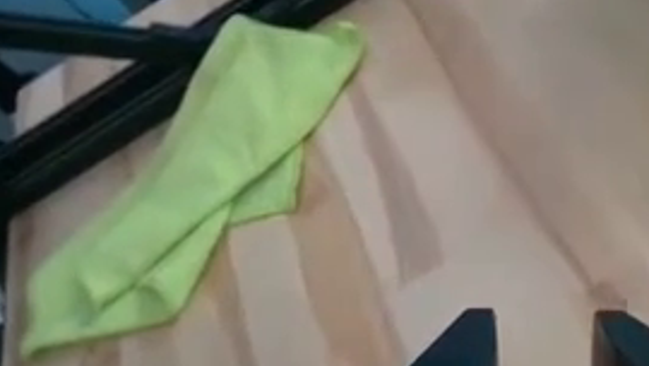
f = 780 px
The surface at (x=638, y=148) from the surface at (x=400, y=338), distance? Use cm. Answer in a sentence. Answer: The real-world distance between the surface at (x=638, y=148) and the surface at (x=400, y=338) is approximately 16.7 cm.
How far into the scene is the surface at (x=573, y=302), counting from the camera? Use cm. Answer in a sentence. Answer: The distance from the camera to the surface at (x=573, y=302) comes out to 37.7 cm.
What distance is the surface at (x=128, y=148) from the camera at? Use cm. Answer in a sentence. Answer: From the viewpoint of this photo, the surface at (x=128, y=148) is 67.8 cm away.
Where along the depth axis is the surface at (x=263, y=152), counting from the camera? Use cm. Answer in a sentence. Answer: The camera is separated from the surface at (x=263, y=152) by 55.8 cm.
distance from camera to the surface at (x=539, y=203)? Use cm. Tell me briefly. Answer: The surface at (x=539, y=203) is at a depth of 42.4 cm.
